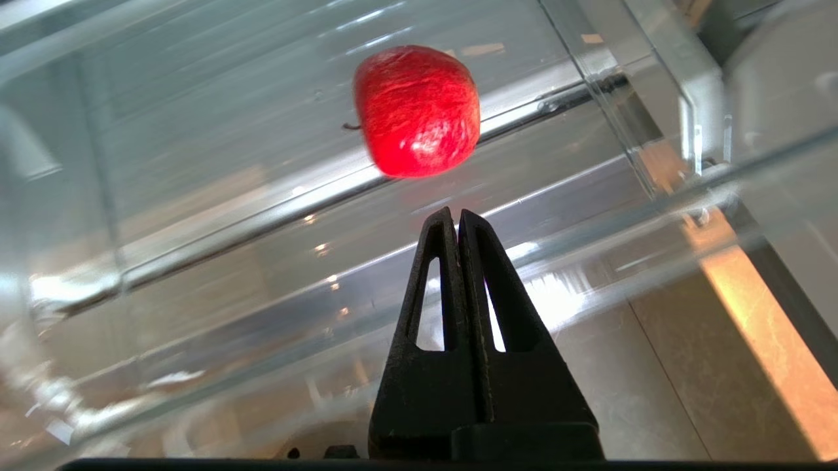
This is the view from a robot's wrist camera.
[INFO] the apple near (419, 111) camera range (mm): 231
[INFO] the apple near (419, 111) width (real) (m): 0.07
